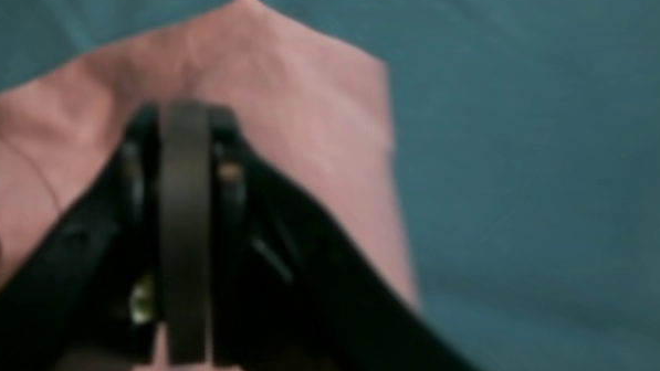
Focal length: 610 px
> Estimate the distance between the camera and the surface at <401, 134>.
21.5 centimeters
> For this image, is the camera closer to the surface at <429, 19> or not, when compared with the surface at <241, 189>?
no
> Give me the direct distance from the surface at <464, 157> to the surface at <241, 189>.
13.3 centimeters
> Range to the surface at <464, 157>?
20.9 centimeters
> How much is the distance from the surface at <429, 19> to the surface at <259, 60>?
6.1 centimeters
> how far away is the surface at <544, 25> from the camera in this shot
21.7 centimeters
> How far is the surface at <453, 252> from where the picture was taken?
20.1 centimeters
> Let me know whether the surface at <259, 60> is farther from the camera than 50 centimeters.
no
